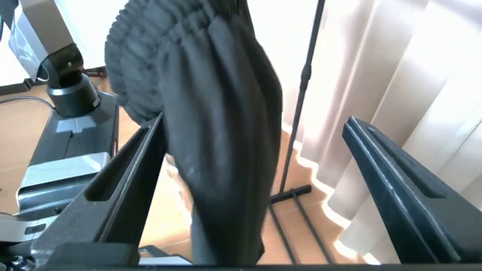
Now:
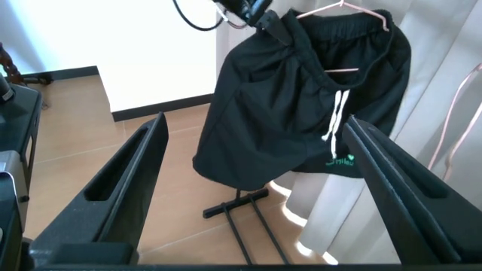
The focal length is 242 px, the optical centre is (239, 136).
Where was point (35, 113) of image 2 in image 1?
[116, 116]
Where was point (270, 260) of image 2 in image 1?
[312, 256]
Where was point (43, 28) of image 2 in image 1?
[103, 26]
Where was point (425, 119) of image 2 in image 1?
out of view
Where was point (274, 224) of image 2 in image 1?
[316, 221]
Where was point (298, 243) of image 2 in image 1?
[339, 242]
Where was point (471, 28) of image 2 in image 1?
out of view
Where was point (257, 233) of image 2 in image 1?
[298, 228]
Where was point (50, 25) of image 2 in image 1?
[108, 24]
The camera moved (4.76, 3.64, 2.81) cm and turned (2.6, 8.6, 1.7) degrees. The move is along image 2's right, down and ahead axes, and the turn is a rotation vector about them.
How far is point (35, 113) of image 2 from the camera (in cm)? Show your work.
Same point in image 1: (116, 116)
Lens distortion: too large to triangulate
Estimated depth ≈ 47.7 cm
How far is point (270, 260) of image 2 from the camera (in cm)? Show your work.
Same point in image 1: (312, 256)
Lens distortion: small
Without the rotation = (312, 256) rotated by (-2.6, -8.6, -1.7) degrees = (279, 264)
Shift in x = 279 - 270 = 9 px, too small to triangulate
Estimated depth ≈ 120.4 cm
